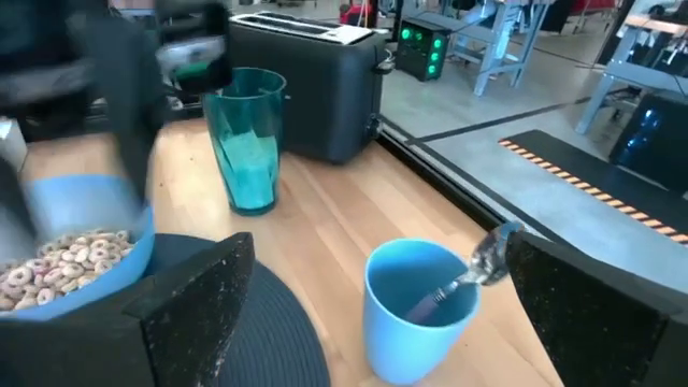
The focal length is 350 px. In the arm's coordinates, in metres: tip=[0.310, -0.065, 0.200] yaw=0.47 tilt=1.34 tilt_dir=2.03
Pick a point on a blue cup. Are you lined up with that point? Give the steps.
Blue cup: pixel (414, 312)
Going straight down, the gripper lands: below the image
Offset right in the image ≈ 0.049 m
Offset up in the image ≈ 0.086 m
Image right, in the arm's axes = (cos(yaw), sin(yaw)) = (cos(0.47), sin(0.47)) = (0.892, 0.453)
Image up, in the arm's axes = (-sin(yaw), cos(yaw)) = (-0.453, 0.892)
Move = offset right × image right + offset up × image up = 0.049 × (0.892, 0.453) + 0.086 × (-0.453, 0.892) = (0.005, 0.099) m
New position = tip + move = (0.310, -0.065) + (0.005, 0.099) = (0.315, 0.034) m
Length of the move = √(0.005² + 0.099²) = 0.099 m
Lined up (within 0.02 m)? 0.099 ≥ 0.02, so no
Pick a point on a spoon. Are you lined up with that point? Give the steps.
Spoon: pixel (473, 269)
Going straight down, the gripper lands: below the image
Offset right in the image ≈ 0.080 m
Offset up in the image ≈ 0.082 m
Image right, in the arm's axes = (cos(yaw), sin(yaw)) = (cos(0.47), sin(0.47)) = (0.892, 0.453)
Image up, in the arm's axes = (-sin(yaw), cos(yaw)) = (-0.453, 0.892)
Move = offset right × image right + offset up × image up = 0.080 × (0.892, 0.453) + 0.082 × (-0.453, 0.892) = (0.034, 0.109) m
New position = tip + move = (0.310, -0.065) + (0.034, 0.109) = (0.344, 0.044) m
Length of the move = √(0.034² + 0.109²) = 0.114 m
Lined up (within 0.02 m)? 0.114 ≥ 0.02, so no
